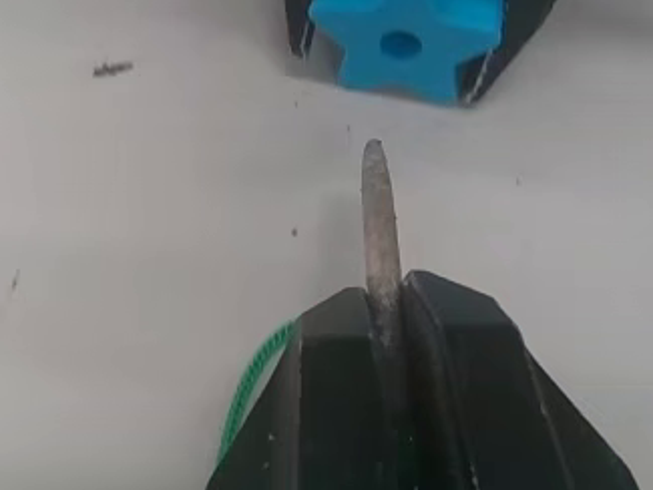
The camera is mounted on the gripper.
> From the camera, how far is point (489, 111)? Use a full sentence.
Point (489, 111) sits 14 cm from the camera.
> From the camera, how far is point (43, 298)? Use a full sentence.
Point (43, 298) sits 12 cm from the camera.
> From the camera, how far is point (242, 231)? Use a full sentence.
Point (242, 231) sits 13 cm from the camera.
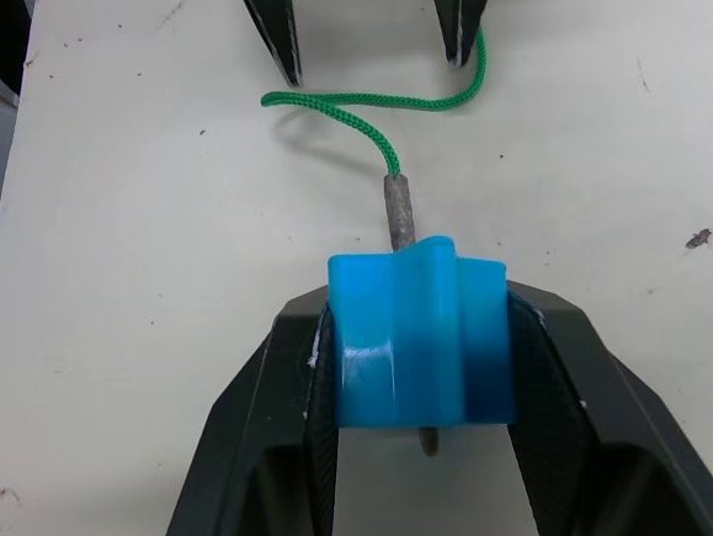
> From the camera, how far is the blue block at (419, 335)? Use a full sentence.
The blue block at (419, 335) sits 8 cm from the camera.
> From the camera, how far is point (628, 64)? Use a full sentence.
Point (628, 64) sits 12 cm from the camera.
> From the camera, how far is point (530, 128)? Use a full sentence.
Point (530, 128) sits 12 cm from the camera.
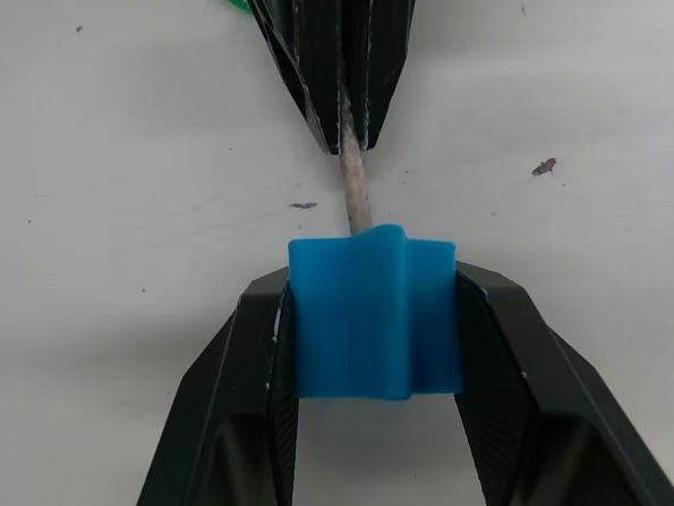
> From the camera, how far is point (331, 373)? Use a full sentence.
Point (331, 373) sits 8 cm from the camera.
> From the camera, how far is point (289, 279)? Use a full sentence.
Point (289, 279) sits 8 cm from the camera.
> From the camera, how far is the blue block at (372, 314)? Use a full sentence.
The blue block at (372, 314) sits 8 cm from the camera.
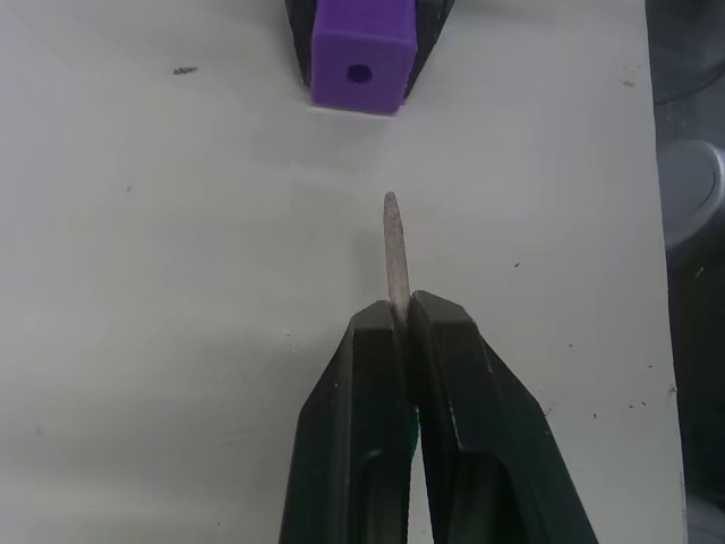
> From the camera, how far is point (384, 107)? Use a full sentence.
Point (384, 107) sits 15 cm from the camera.
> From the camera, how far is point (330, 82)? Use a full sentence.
Point (330, 82) sits 14 cm from the camera.
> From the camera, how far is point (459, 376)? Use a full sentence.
Point (459, 376) sits 7 cm from the camera.
